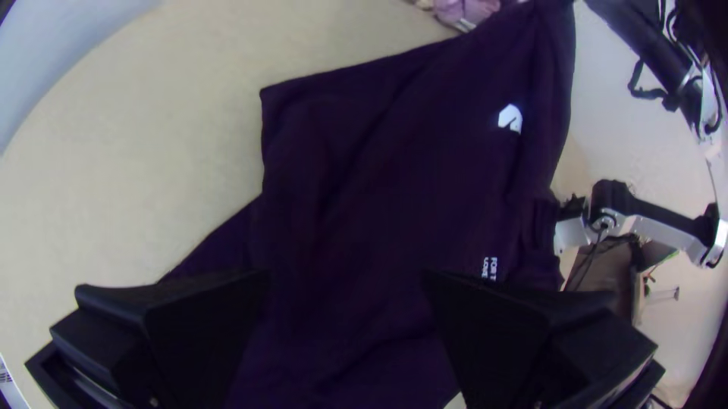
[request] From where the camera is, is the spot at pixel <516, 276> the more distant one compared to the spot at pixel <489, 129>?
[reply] yep
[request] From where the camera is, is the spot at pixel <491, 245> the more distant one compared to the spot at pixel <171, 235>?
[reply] yep
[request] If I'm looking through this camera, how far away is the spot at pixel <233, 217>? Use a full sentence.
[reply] From where the picture was taken, the spot at pixel <233, 217> is about 0.209 m away.
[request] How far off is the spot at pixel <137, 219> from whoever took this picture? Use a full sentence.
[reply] The camera's distance to the spot at pixel <137, 219> comes out to 0.187 m.
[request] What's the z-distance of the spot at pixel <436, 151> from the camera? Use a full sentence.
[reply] The camera's distance to the spot at pixel <436, 151> comes out to 0.238 m.
